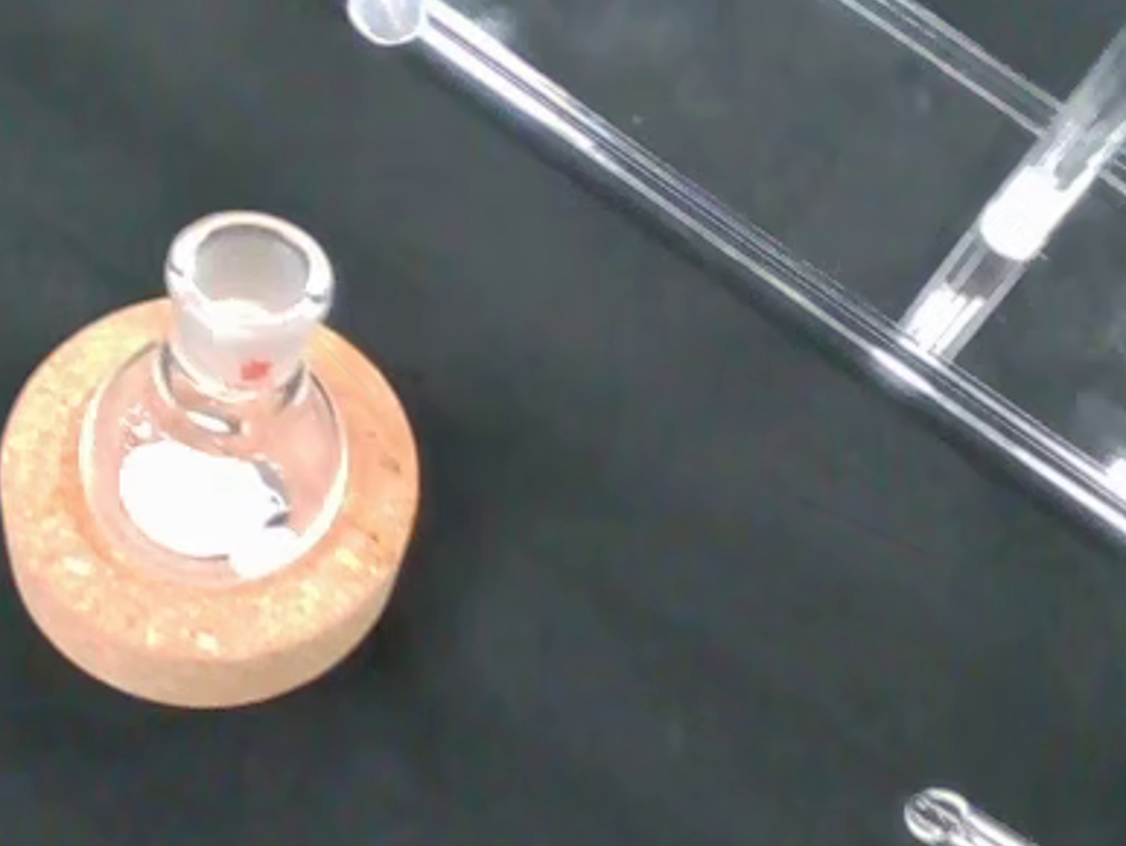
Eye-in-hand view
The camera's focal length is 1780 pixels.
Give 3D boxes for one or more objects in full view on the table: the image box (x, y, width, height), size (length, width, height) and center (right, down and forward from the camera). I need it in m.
- glass funnel adapter: [79, 213, 268, 373]; [0.048, 0.045, 0.079]; [-0.065, 0.005, 0.337] m

